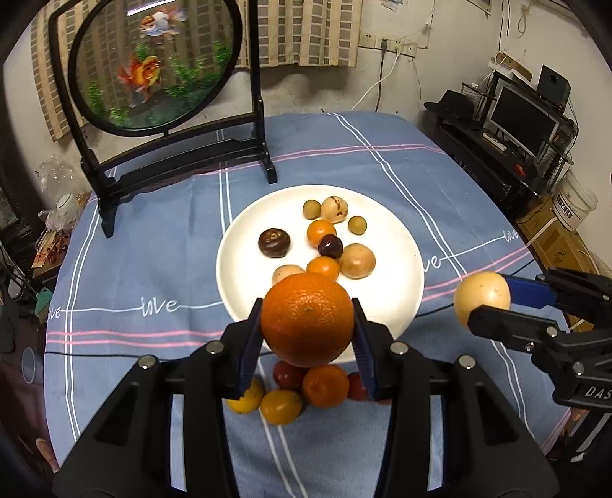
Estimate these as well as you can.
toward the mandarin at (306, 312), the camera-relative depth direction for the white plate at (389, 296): closer
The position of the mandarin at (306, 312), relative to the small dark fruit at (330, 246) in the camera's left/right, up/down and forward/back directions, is 1.1 inches left, 0.9 inches down and 6.9 inches back.
